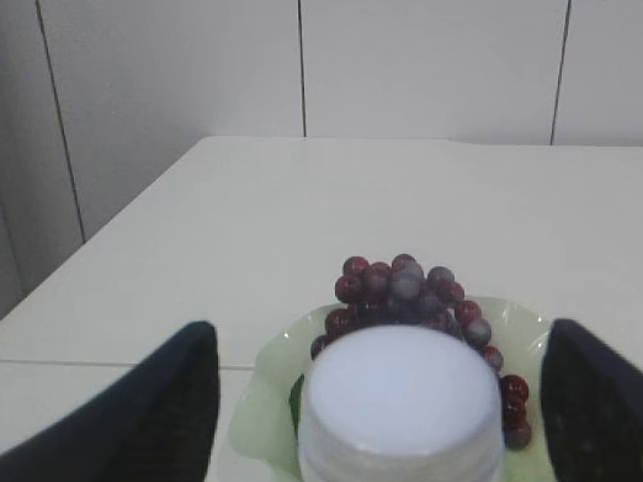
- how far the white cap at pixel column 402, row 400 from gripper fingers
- 0.9 cm
